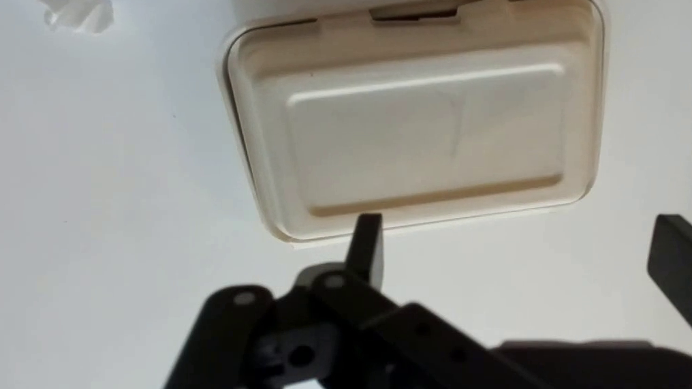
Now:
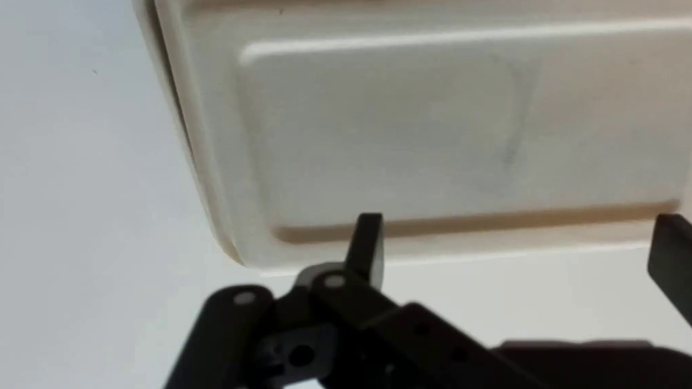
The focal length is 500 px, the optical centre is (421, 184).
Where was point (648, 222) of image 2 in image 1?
[546, 189]
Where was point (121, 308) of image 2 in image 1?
[187, 287]
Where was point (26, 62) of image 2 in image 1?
[132, 112]
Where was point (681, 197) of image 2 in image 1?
[563, 171]
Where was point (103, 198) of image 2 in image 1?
[179, 203]
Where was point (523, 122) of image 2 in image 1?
[459, 130]
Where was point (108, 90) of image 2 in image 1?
[185, 128]
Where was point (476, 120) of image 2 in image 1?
[430, 131]
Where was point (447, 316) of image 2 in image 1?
[427, 278]
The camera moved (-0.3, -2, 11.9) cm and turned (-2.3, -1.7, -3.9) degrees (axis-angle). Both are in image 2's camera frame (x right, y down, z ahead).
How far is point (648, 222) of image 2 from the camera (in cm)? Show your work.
In image 1: (546, 189)
Lens distortion: small
Corrected for the turn = (546, 189) rotated by (2.3, 1.7, 3.9) degrees = (562, 178)
Parallax in x = 562 - 648 = -86 px
Pixels from centre = 562 - 421 = 141 px
Depth = (focal length * move right - pixels from centre * move ahead) / parallax = (500 * (-0.3) - 141 * 11.9) / (-86) = (-150 - 1677.9) / (-86) = -1827.9 / (-86) = 21.3 cm
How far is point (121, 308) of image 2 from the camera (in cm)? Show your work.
In image 1: (187, 287)
Lens distortion: small
Corrected for the turn = (187, 287) rotated by (2.3, 1.7, 3.9) degrees = (201, 250)
Parallax in x = 201 - 121 = 80 px
Pixels from centre = 201 - 421 = -220 px
Depth = (focal length * move right - pixels from centre * move ahead) / parallax = (500 * (-0.3) - (-220) * 11.9) / 80 = (-150 - (-2618)) / 80 = 2468 / 80 = 30.9 cm
